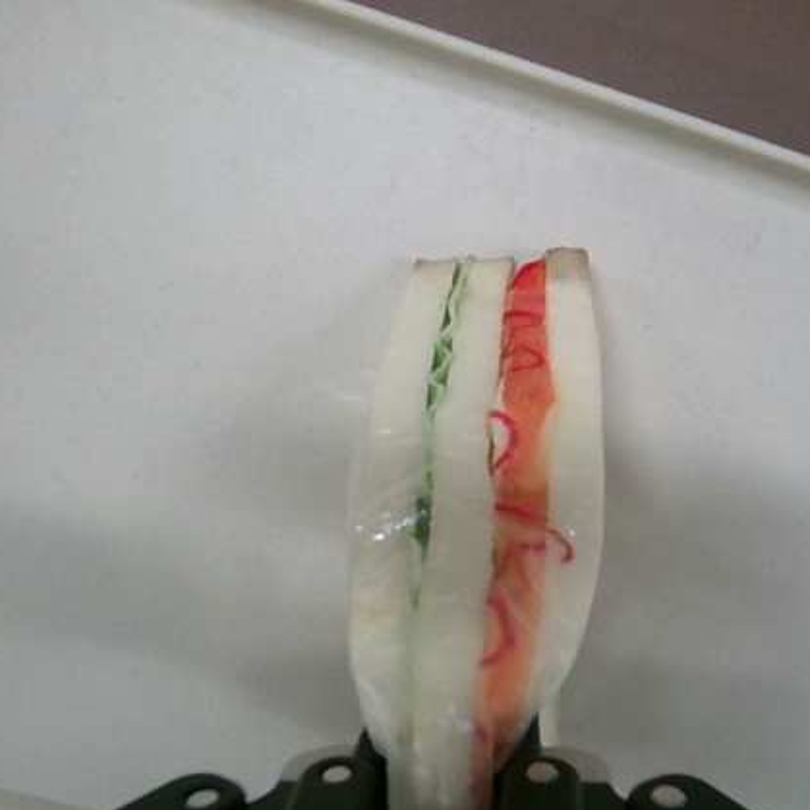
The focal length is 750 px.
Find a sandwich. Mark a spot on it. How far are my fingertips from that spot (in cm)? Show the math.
Where the fingertips would meet: pixel (463, 714), depth ≈ 16.3 cm
Sandwich: pixel (476, 522), depth ≈ 13.8 cm
Forward = object depth - fingertip depth = 13.8 - 16.3 = -2.5 cm
Right of the fingertips ≈ 0.4 cm
Down from the fingertips ≈ -4.3 cm
Straight-line distance = sqrt(forward^2 + right^2 + down^2) = sqrt((-2.5)^2 + 0.4^2 + (-4.3)^2) = 5.0 cm
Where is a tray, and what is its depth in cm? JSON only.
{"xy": [128, 387], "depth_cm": 21.1}
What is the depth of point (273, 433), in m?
0.214
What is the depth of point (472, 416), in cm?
15.1
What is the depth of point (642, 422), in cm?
21.4
